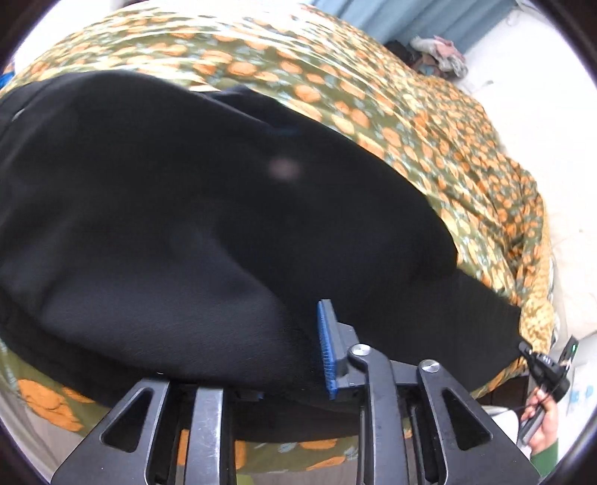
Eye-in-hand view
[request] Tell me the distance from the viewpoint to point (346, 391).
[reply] 66 mm.
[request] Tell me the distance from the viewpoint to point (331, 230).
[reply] 163 mm.
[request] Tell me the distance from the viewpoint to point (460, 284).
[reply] 244 mm.
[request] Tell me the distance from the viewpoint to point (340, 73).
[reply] 345 mm.
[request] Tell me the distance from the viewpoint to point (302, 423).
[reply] 109 mm.
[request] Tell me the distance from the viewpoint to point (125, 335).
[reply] 63 mm.
